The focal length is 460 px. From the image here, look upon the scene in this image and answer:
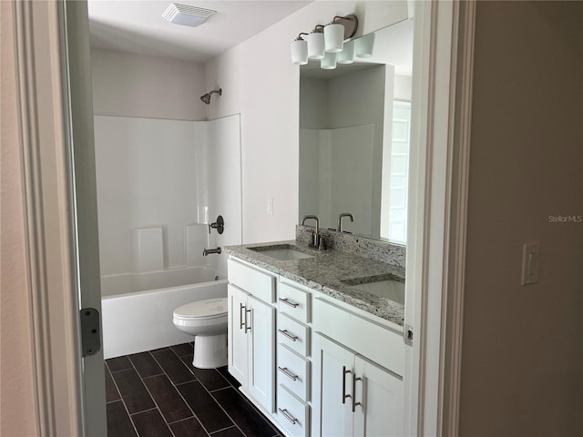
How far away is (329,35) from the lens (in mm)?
2508

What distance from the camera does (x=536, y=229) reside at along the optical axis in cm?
134

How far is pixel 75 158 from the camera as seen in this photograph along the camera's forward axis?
81 centimetres

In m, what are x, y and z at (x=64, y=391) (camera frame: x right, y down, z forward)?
(-0.38, 0.29, 0.77)

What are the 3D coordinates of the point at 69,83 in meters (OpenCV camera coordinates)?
(-0.38, -0.23, 0.78)

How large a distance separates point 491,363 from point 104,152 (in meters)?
3.66

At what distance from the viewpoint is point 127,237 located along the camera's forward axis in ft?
13.8

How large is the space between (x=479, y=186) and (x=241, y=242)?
290cm

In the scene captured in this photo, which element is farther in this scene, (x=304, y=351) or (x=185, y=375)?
(x=185, y=375)

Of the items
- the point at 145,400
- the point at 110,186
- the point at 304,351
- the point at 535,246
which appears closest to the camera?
the point at 535,246

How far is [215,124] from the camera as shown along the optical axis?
425 centimetres

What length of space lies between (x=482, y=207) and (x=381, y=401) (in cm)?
83

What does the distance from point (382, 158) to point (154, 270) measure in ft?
8.87

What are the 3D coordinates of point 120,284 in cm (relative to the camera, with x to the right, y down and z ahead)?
(-154, 60, 416)

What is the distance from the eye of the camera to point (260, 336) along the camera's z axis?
97.7 inches

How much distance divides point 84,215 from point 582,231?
4.78ft

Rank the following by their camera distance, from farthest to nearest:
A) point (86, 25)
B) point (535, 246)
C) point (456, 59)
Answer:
point (535, 246)
point (456, 59)
point (86, 25)

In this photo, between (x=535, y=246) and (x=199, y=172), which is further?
(x=199, y=172)

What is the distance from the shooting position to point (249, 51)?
3.57 m

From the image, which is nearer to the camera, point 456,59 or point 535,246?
point 456,59

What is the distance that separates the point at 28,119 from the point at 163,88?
3.78 metres

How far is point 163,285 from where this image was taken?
4344 mm

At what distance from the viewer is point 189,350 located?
3.51 m
